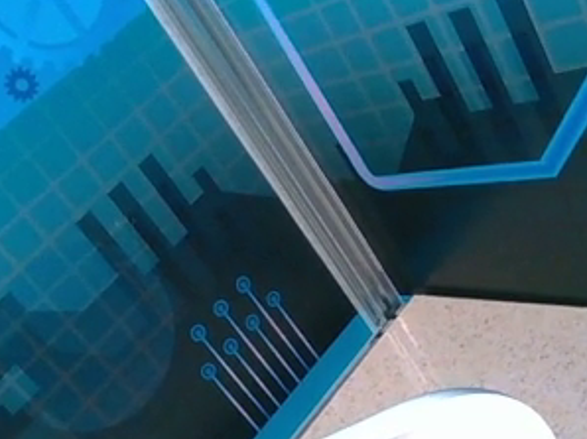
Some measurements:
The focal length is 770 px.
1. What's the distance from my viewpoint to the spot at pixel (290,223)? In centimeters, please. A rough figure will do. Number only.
87
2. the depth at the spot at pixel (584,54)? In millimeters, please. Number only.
560
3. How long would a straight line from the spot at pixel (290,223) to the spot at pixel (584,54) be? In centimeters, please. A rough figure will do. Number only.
39
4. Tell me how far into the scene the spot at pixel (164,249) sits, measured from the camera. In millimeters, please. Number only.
772
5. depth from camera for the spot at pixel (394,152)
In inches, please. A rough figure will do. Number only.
30
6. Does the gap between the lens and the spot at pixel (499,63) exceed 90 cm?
nope
